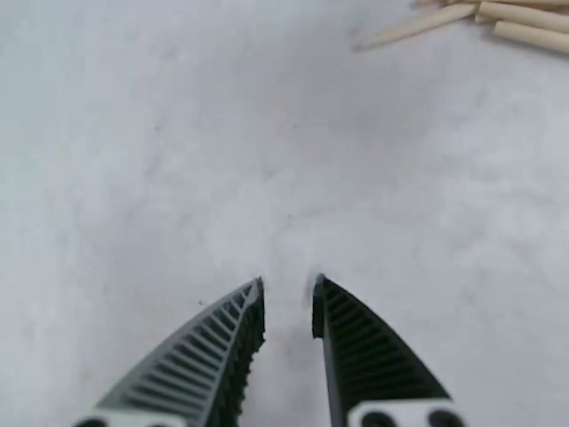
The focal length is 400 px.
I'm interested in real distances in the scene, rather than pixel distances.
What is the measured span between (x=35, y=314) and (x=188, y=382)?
13.0 cm

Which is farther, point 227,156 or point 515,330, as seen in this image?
point 227,156

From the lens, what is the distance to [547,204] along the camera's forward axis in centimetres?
12.6

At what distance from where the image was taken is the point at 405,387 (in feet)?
0.274

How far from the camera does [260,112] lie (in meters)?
0.164

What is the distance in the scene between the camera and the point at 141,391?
0.271 feet

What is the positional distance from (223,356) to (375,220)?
0.073 m

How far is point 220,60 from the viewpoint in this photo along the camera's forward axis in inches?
6.92

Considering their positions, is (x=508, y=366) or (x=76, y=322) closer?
(x=508, y=366)

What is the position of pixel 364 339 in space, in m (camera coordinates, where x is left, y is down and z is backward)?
(-0.019, 0.031, -0.098)

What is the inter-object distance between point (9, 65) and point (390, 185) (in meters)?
0.214

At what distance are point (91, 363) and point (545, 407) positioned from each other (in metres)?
0.162

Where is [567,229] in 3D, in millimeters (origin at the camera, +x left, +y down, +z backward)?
(-86, 5, -123)

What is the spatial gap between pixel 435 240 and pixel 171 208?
0.341ft

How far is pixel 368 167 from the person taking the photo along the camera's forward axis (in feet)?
0.477

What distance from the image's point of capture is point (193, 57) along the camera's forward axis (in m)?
0.181

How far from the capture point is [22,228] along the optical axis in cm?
19.1

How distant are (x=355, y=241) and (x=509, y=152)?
58 millimetres

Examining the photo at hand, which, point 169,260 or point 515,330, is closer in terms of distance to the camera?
point 515,330

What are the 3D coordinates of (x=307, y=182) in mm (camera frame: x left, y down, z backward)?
(-9, -12, -152)

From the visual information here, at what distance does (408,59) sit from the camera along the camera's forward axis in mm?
149
